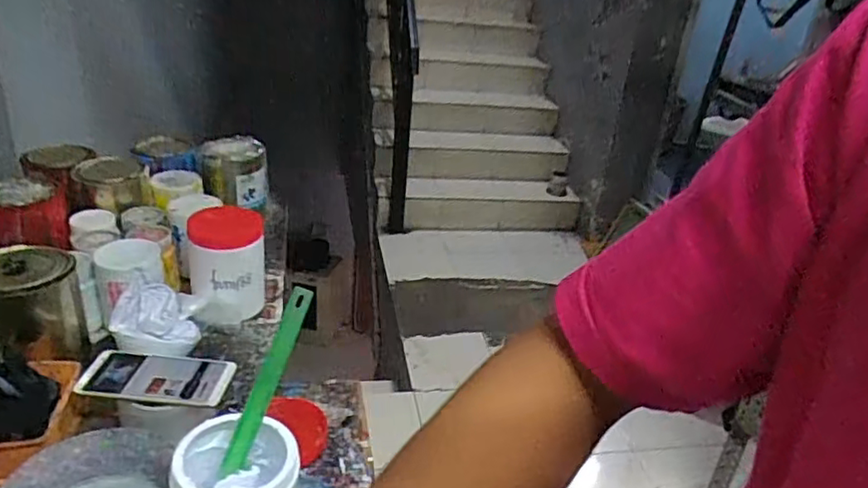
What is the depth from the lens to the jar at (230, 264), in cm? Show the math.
Edge pixels: (224, 205), (228, 324)
Real span parallel to the image plane ≈ 16.9 cm
Span in the image = √((228 - 224)² + (324 - 205)²) = 119 px
Focal length ≈ 630 px
Distance = focal length × real span / span in the image = 630 × 16.9 / 119 = 89.5 cm
